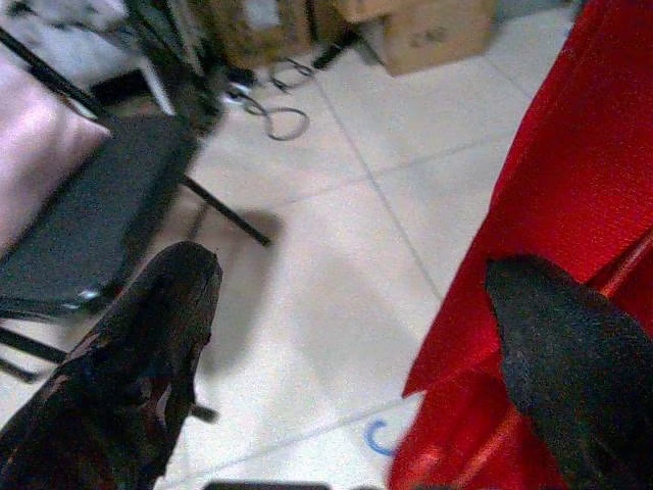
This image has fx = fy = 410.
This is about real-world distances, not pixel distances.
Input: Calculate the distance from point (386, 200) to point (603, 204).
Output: About 0.917 m
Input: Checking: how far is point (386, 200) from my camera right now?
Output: About 0.994 m
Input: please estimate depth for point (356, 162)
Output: About 1.078 m
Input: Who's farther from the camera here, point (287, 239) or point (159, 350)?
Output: Point (287, 239)
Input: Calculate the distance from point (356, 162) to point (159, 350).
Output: About 1.040 m
